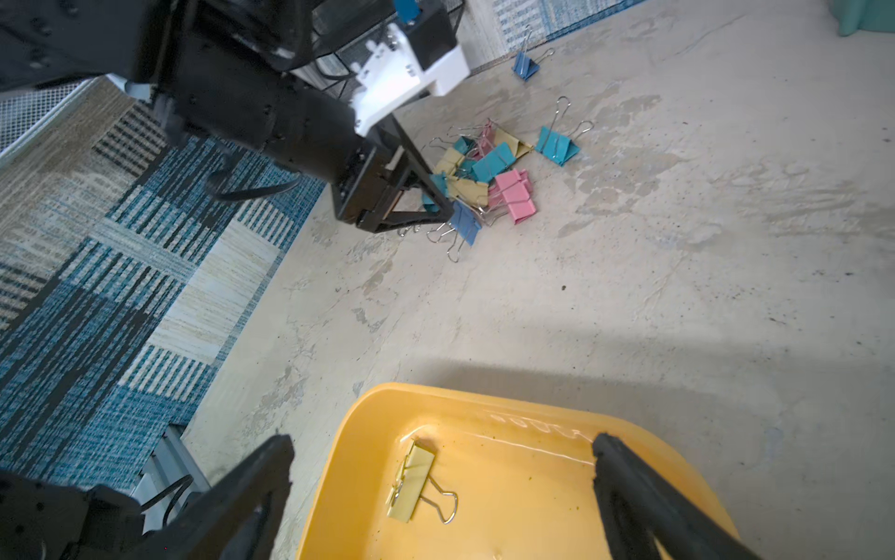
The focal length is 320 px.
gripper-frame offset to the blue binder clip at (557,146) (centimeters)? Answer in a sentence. The TCP reaches the blue binder clip at (557,146) after a tool-frame translation of 12.4 cm to the right, 5.3 cm up and 30.9 cm forward.
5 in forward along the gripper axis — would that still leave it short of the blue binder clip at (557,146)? yes
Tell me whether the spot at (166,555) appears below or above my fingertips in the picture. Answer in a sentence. The spot at (166,555) appears below the fingertips in the picture.
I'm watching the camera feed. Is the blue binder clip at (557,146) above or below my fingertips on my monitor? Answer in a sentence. In the camera image, the blue binder clip at (557,146) is above the fingertips.
